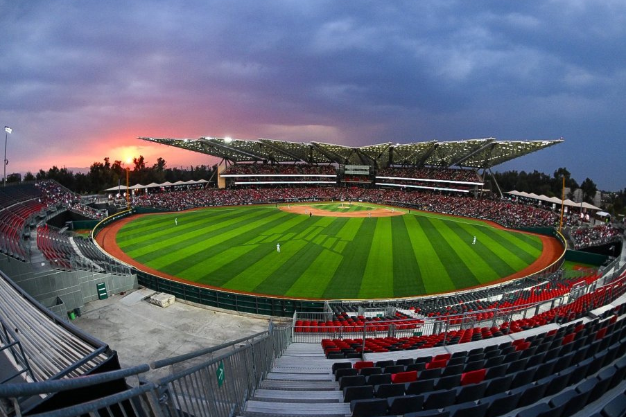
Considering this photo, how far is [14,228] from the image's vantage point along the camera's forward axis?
27.8 metres

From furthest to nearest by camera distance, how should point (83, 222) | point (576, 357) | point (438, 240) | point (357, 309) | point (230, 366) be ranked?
point (83, 222)
point (438, 240)
point (357, 309)
point (576, 357)
point (230, 366)

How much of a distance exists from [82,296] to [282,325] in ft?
40.1

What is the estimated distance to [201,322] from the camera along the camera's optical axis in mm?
17512

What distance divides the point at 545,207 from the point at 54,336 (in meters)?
63.5

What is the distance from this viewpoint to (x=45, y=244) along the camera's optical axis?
27131 mm

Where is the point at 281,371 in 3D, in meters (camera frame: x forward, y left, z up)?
(8.40, 0.82, -4.40)

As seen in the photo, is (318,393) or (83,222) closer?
(318,393)

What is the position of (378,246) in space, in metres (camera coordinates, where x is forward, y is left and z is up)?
(33.28, -7.09, -4.16)

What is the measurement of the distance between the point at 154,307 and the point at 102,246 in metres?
19.4

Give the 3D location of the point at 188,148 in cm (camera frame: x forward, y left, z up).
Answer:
(7373, 2839, 1359)

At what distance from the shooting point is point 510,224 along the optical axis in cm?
4526

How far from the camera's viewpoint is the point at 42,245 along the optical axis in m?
26.4

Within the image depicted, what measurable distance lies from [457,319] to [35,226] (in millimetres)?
40283

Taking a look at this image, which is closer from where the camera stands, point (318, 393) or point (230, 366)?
point (230, 366)

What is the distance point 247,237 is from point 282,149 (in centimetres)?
4407

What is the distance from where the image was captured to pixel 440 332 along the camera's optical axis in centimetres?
1332

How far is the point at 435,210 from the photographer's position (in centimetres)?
6038

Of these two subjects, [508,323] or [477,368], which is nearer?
[477,368]

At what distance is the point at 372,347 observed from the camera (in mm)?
10446

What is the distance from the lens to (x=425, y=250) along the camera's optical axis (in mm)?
31931

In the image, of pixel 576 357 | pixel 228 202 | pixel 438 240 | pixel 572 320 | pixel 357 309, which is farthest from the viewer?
pixel 228 202

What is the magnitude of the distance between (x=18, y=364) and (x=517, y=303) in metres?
19.0
